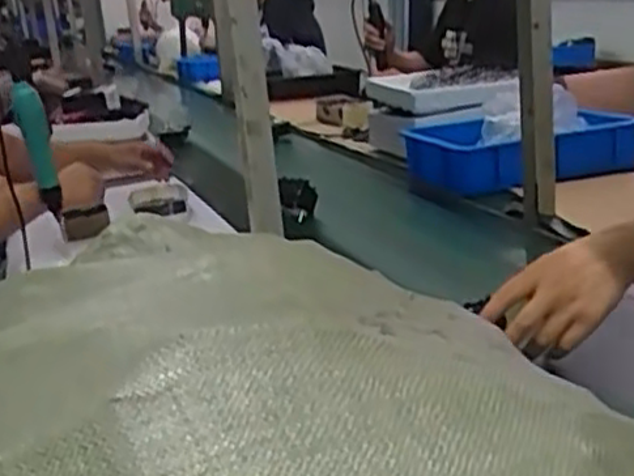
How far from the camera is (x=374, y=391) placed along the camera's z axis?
493 mm

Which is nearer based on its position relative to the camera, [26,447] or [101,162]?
[26,447]

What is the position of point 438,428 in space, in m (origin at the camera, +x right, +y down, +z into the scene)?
(0.067, 0.105, 0.474)

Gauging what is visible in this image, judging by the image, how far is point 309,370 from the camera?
50.2 centimetres

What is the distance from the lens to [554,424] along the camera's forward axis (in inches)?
18.76

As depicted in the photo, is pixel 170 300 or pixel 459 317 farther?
pixel 170 300

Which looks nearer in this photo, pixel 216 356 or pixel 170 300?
pixel 216 356

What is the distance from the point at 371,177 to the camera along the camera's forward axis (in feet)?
7.170

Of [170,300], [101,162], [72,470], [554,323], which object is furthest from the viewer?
[101,162]

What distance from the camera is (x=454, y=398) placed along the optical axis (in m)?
0.482

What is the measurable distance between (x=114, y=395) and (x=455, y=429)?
18.9 centimetres

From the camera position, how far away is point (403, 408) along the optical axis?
18.90 inches

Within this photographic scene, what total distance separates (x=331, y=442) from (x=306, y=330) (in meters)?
0.086

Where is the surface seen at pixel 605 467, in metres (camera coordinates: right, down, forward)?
(0.150, 0.119, 0.441)

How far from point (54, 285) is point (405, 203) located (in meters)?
1.116

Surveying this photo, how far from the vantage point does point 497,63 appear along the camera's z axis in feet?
8.673

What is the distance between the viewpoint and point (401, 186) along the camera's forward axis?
1.885 m

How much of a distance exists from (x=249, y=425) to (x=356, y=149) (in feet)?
6.673

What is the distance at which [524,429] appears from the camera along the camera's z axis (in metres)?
0.474

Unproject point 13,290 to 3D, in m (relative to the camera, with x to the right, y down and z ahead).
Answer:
(-0.295, 0.051, 0.850)

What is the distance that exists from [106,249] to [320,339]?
18.21 inches

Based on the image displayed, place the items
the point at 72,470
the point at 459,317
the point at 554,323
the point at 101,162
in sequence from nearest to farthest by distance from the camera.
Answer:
the point at 72,470, the point at 459,317, the point at 554,323, the point at 101,162

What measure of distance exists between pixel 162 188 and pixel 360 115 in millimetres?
965
